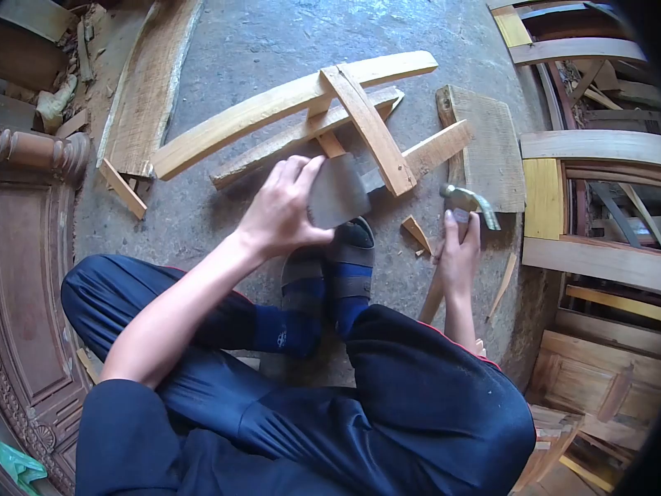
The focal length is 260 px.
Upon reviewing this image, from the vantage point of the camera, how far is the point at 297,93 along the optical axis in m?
0.303

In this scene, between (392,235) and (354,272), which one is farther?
(392,235)

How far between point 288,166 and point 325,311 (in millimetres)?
315

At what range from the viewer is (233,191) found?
512mm

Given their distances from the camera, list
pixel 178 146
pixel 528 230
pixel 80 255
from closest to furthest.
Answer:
pixel 178 146
pixel 80 255
pixel 528 230

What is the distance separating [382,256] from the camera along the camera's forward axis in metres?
0.594

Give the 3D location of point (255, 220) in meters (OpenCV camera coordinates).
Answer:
(-0.093, -0.034, 0.305)

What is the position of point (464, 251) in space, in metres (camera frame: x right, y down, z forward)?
(0.203, 0.005, 0.348)

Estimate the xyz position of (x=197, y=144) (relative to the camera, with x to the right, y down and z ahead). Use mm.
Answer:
(-170, -136, 278)

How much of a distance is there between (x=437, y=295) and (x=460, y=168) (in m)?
0.352

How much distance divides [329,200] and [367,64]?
23.3 centimetres

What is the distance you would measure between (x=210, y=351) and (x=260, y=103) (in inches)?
15.07

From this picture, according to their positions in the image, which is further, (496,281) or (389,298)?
(496,281)

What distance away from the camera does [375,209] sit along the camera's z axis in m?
0.583

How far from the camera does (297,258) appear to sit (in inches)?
21.30

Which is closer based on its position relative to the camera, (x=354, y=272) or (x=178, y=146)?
(x=178, y=146)

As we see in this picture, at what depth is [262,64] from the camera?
1.653 ft

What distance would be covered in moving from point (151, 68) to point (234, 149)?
0.374 metres

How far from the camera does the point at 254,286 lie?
0.547 meters

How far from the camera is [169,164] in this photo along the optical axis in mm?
270

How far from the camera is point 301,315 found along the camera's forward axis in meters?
0.479

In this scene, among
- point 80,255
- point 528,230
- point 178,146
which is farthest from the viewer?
point 528,230

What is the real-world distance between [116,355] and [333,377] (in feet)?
1.653
